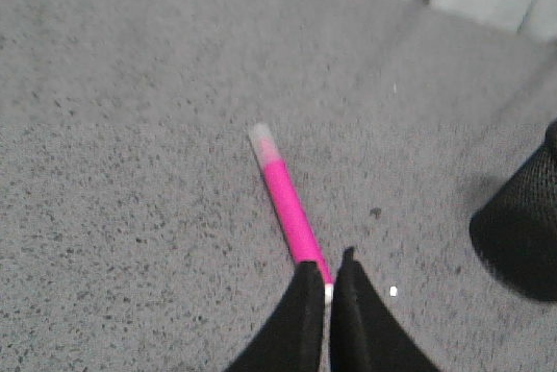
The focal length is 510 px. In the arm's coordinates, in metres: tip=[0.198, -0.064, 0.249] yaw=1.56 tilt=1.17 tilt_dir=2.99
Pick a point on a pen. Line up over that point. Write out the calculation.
Pen: at (288, 214)
Going straight down, the gripper lands: below the picture
Error right in the picture ~ 0.023 m
Error up in the picture ~ 0.128 m
Picture right, in the arm's axes = (cos(yaw), sin(yaw)) = (cos(1.56), sin(1.56)) = (0.011, 1.000)
Picture up, in the arm's axes = (-sin(yaw), cos(yaw)) = (-1.000, 0.011)
Move = error right * picture right + error up * picture up = 0.023 * (0.011, 1.000) + 0.128 * (-1.000, 0.011) = (-0.128, 0.024) m
Target = tip + move = (0.198, -0.064) + (-0.128, 0.024) = (0.070, -0.040) m
Length of the move = sqrt((-0.128)**2 + 0.024**2) = 0.130 m
Lined up before the move (within 0.02 m)? 0.130 >= 0.02, so no
